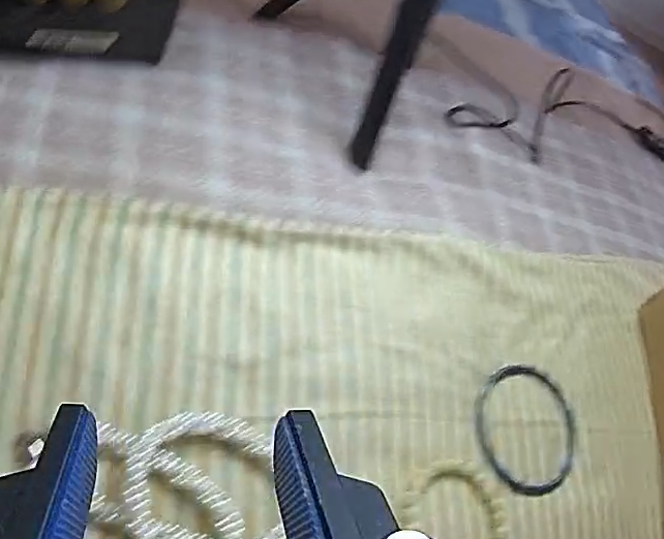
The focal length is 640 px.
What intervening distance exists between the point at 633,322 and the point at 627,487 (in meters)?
0.125

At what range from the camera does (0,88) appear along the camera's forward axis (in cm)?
29.3

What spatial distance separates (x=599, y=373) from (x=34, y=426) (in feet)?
1.061

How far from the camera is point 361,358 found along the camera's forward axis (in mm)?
300

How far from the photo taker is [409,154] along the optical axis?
0.405 metres

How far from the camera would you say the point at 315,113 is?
0.387 metres

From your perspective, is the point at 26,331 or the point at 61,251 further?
the point at 61,251

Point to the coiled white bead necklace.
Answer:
(180, 512)

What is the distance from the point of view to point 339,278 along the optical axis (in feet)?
1.051

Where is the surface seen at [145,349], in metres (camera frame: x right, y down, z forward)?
(-0.077, 0.033, 0.255)

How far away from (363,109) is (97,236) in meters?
0.183

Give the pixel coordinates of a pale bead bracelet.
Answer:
(475,507)

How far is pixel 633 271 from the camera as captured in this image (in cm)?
45.3

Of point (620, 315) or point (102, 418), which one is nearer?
point (102, 418)

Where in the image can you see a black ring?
[526, 432]

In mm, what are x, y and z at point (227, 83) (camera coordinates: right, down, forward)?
(-60, -112, 367)

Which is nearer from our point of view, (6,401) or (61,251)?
(6,401)

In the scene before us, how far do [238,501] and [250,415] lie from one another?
3.8 cm

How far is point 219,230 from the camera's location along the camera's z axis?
0.994 feet

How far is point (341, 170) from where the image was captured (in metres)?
0.368
